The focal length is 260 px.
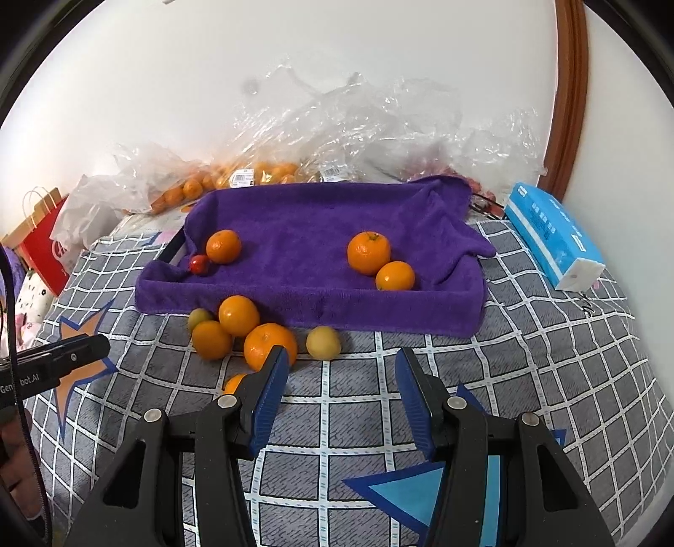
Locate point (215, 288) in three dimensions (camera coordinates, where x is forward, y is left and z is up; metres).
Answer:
(0.204, 0.108, -0.002)

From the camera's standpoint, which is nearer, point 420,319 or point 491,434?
point 491,434

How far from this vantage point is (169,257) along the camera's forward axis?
0.259 metres

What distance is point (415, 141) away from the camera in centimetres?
30.2

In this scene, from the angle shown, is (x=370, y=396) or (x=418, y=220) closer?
(x=370, y=396)

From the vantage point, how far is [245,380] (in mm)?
86

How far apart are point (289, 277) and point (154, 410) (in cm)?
20.2

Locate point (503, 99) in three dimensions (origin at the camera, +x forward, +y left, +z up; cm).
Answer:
(33.5, -31.9, 37.0)

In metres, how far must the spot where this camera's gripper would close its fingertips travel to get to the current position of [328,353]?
0.058

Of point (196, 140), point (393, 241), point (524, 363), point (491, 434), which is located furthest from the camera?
point (196, 140)

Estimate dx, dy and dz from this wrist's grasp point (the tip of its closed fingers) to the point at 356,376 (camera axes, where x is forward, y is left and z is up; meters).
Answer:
(0.056, -0.010, -0.031)

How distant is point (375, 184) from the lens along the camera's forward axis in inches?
13.18

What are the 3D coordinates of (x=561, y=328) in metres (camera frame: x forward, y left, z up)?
(0.185, -0.216, -0.041)

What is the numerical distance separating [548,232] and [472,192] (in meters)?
0.147

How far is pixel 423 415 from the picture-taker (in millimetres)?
73

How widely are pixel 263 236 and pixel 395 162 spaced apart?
0.213 m

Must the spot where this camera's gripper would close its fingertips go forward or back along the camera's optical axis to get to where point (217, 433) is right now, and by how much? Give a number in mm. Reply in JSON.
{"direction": "back", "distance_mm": 71}

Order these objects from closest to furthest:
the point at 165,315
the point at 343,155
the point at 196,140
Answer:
the point at 165,315, the point at 343,155, the point at 196,140

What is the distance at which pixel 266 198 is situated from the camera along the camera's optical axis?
0.345 metres

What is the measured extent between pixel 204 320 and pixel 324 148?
0.300 meters

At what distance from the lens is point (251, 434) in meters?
0.063

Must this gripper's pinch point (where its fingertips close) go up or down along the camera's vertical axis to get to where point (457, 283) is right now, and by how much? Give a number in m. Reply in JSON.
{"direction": "up", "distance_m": 0.039}

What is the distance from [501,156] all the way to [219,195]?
46.9cm

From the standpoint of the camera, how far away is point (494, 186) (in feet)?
1.195

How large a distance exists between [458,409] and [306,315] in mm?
153

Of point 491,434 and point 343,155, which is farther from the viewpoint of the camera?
point 343,155

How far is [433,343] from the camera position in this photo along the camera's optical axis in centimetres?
20.1
